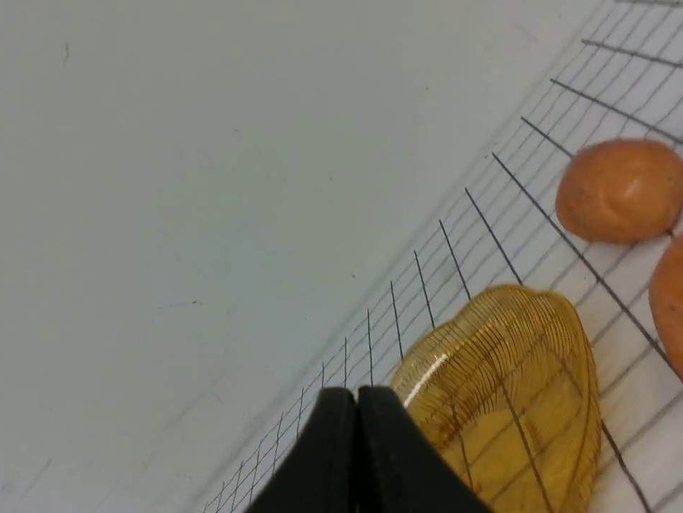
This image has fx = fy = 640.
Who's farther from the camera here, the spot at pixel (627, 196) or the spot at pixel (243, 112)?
spot at pixel (243, 112)
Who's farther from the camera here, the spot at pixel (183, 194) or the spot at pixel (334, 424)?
spot at pixel (183, 194)
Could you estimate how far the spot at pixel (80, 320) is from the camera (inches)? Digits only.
32.0
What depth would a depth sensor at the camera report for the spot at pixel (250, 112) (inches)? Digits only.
28.2
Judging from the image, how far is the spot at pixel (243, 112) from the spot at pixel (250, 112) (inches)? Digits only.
0.3
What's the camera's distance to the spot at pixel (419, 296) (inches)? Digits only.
28.5
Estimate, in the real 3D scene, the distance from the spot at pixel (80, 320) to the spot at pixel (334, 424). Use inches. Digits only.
31.1
